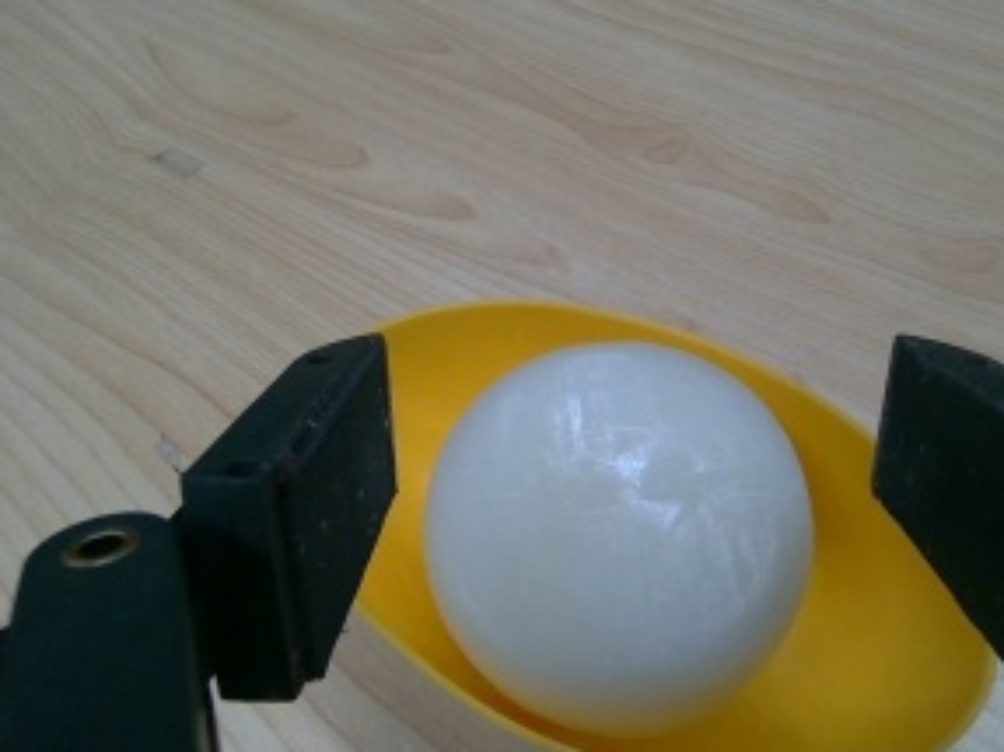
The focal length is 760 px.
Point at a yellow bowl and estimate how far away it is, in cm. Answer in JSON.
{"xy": [865, 694], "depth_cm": 12.3}
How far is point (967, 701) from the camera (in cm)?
11.0
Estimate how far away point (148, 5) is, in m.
0.338
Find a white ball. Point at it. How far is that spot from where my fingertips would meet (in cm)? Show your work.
Where the fingertips would meet: pixel (632, 404), depth ≈ 11.2 cm
White ball: pixel (617, 533), depth ≈ 11.7 cm
Ahead = object depth - fingertip depth = 11.7 - 11.2 = 0.5 cm
Right of the fingertips ≈ -0.2 cm
Down from the fingertips ≈ 2.0 cm
Straight-line distance = √(ahead² + right² + down²) = √(0.5² + (-0.2)² + 2.0²) = 2.1 cm
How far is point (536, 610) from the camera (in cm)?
11.3
